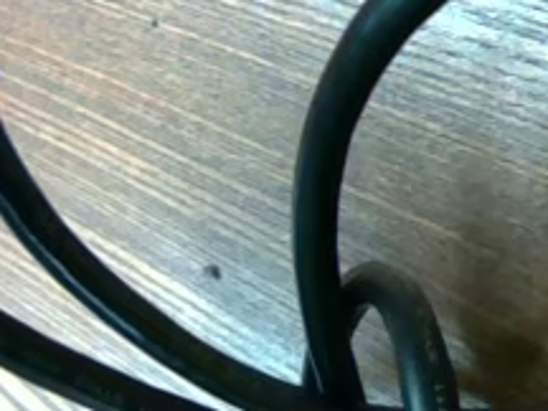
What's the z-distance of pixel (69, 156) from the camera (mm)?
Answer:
197
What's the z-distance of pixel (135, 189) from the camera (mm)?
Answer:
181
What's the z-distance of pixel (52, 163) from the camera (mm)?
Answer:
202
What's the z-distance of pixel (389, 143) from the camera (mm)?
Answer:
132
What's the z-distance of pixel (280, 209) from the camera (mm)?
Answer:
151
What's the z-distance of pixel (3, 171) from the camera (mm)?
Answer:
97
